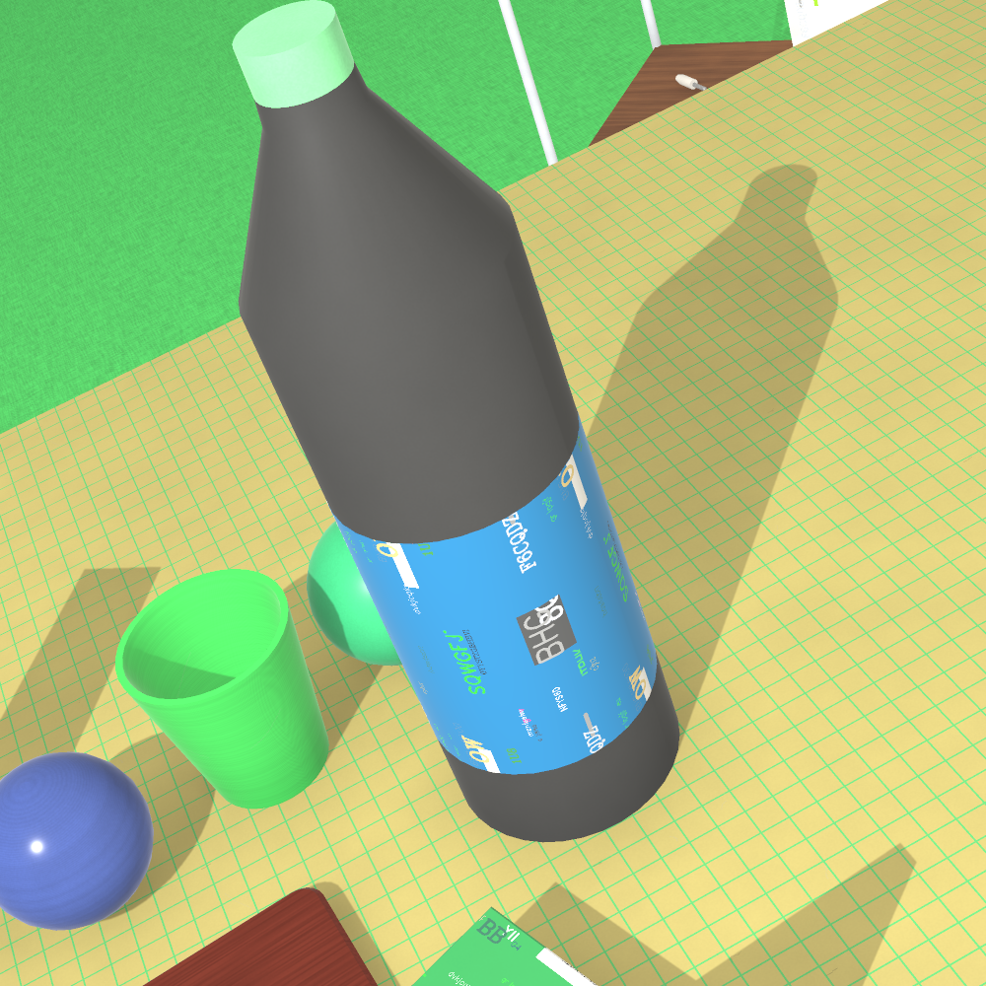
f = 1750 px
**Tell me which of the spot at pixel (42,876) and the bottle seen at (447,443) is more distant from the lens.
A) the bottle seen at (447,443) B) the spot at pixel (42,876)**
B) the spot at pixel (42,876)

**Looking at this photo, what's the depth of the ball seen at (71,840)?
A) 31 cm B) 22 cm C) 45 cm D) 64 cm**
D) 64 cm

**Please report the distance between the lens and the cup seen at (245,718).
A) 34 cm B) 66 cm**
B) 66 cm

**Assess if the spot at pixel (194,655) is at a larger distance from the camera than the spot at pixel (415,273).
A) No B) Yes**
B) Yes

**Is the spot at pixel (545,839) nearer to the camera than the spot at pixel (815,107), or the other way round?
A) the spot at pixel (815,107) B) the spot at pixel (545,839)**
B) the spot at pixel (545,839)

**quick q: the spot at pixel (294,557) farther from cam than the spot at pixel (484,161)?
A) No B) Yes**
A) No

